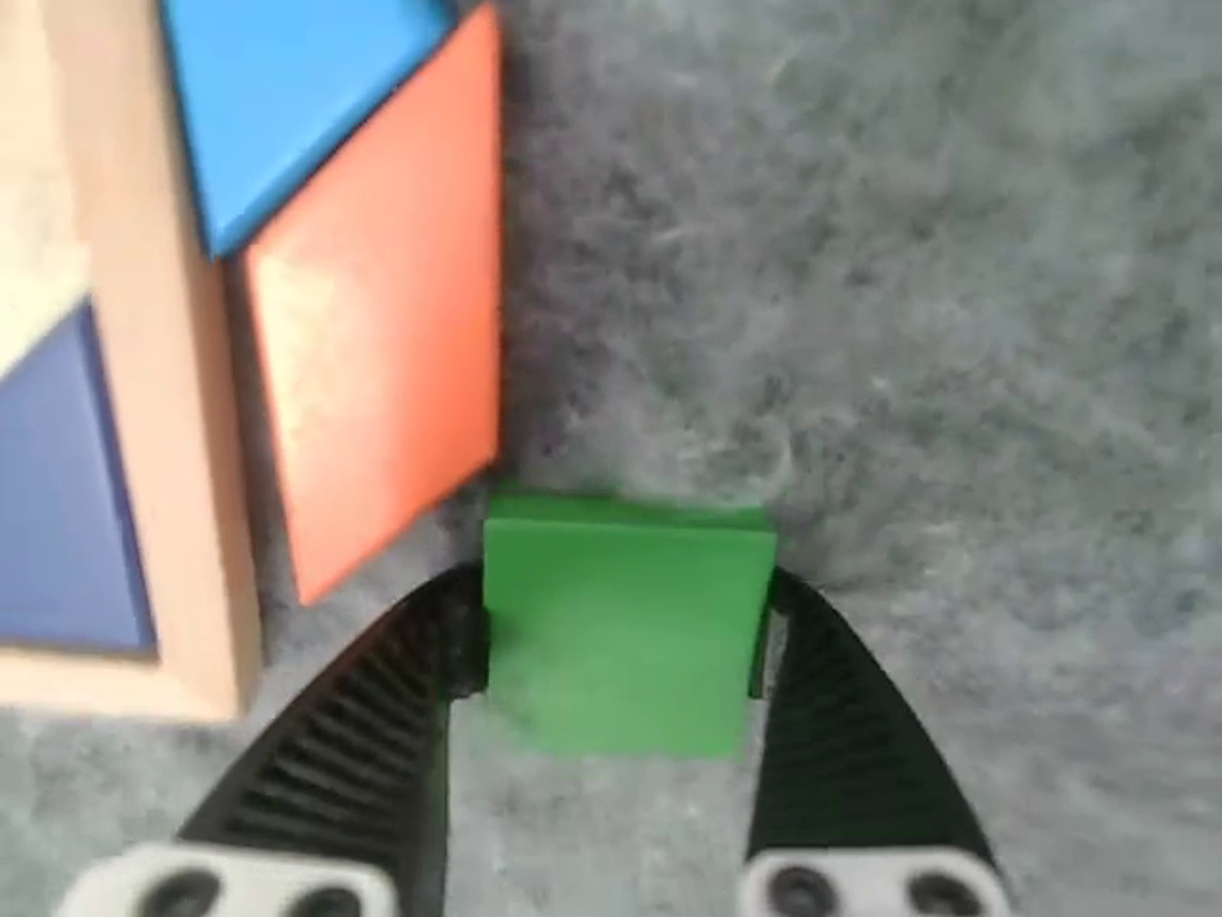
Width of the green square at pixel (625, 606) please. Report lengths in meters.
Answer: 0.036 m
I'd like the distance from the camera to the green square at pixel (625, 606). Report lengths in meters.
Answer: 0.116 m
